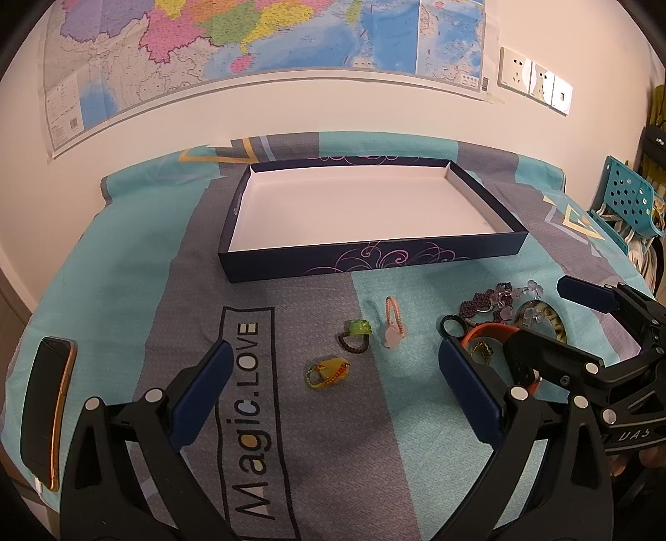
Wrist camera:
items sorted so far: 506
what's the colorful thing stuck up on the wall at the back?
it's a map with regions shown in different colors.
Which one is farther, camera-wise: the point at x=423, y=150 or the empty dark blue tray @ x=374, y=258?
the point at x=423, y=150
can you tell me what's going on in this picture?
a robot gripper is over a striped cloth-covered surface with an empty box lid, some scattered jewelry and a phone, with a map on the wall behind.
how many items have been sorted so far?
506 items
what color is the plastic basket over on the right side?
the basket is teal blue.
Between the point at x=301, y=138 and the point at x=280, y=471, which is at greater depth?
the point at x=301, y=138
